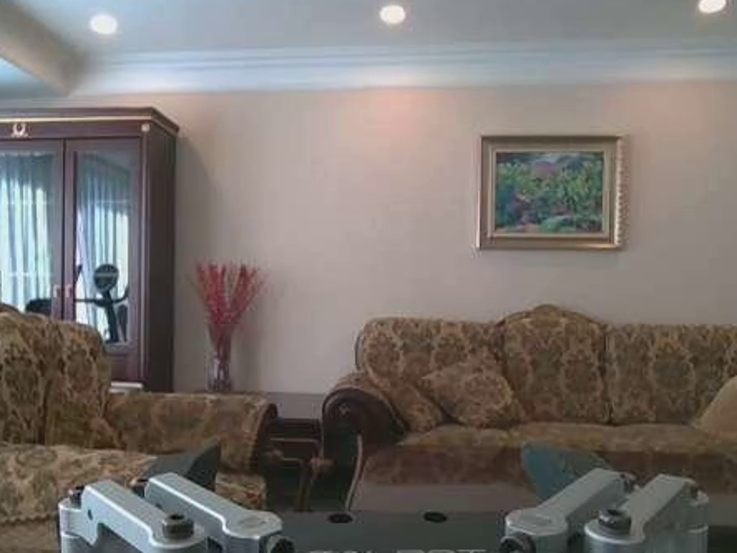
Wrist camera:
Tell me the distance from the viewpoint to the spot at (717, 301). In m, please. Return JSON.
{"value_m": 3.631}
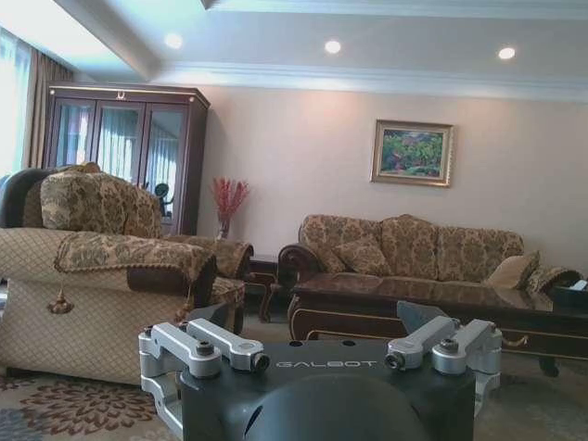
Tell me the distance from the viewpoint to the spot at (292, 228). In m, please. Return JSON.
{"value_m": 3.758}
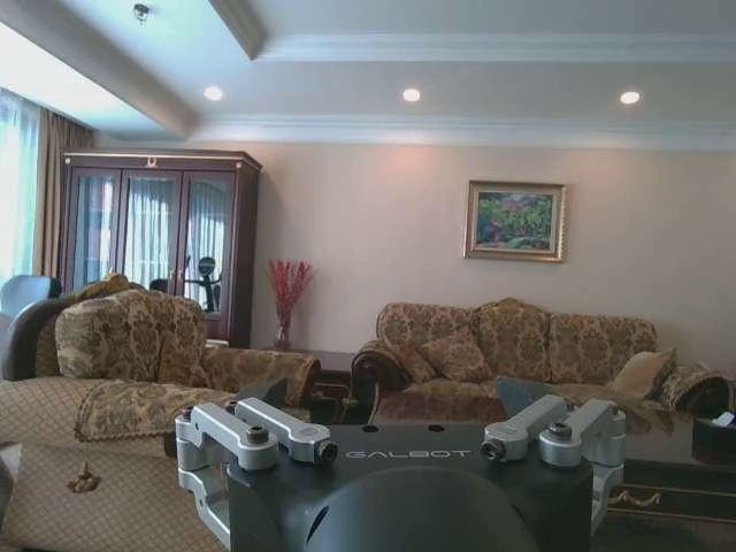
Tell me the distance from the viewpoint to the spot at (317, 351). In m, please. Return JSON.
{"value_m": 3.711}
